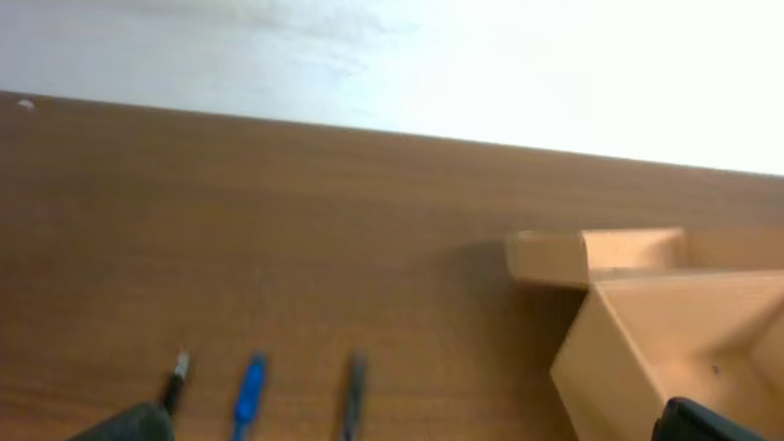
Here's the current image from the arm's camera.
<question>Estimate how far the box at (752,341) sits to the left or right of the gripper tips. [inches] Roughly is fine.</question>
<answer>right by 11</answer>
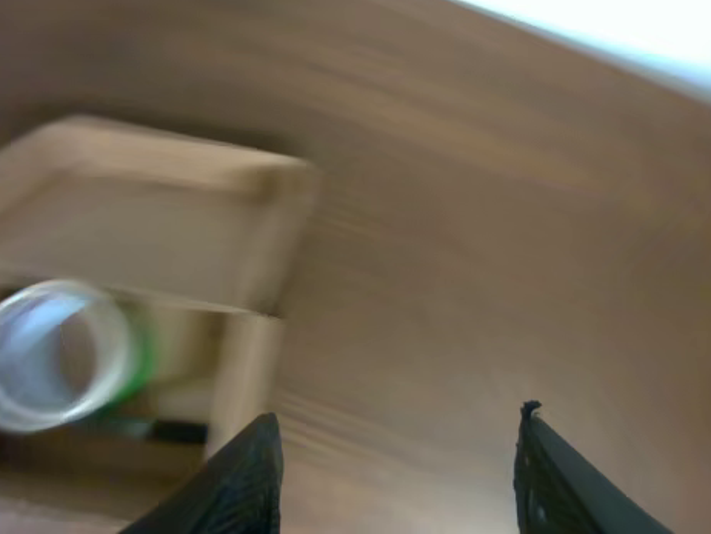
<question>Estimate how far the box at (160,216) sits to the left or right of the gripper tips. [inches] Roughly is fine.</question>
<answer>left by 7</answer>
